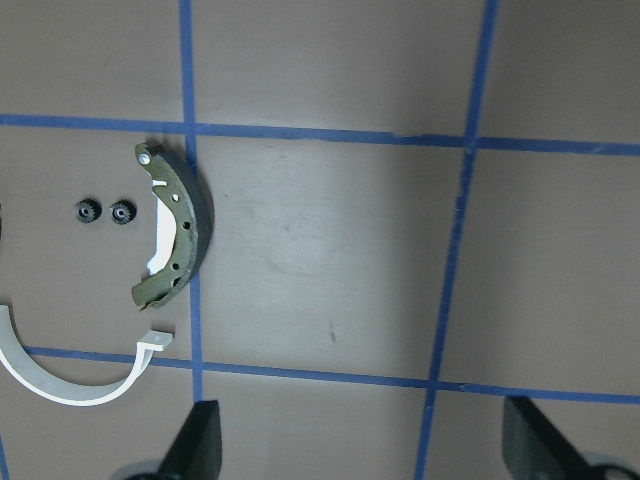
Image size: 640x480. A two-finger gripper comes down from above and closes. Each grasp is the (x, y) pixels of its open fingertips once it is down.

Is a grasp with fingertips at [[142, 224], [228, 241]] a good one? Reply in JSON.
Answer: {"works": true}

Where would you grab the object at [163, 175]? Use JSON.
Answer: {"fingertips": [[151, 228], [220, 237]]}

